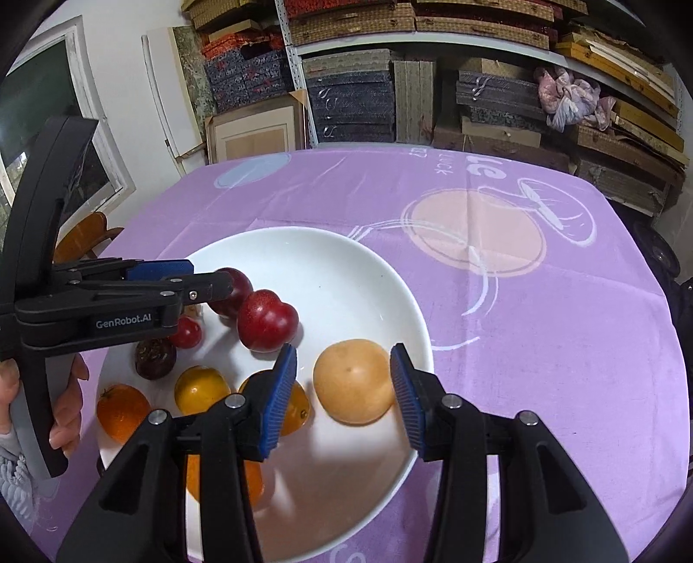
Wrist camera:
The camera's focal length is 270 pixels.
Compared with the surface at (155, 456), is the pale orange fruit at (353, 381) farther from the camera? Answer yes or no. yes
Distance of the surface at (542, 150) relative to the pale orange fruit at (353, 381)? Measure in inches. Roughly 47.0 inches.
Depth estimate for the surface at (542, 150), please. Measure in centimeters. Maybe 75.8 centimeters.
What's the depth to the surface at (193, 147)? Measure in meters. About 1.212 meters from the camera.
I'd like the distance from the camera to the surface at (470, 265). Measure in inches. Depth: 8.6 inches.
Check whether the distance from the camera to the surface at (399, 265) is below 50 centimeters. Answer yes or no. yes
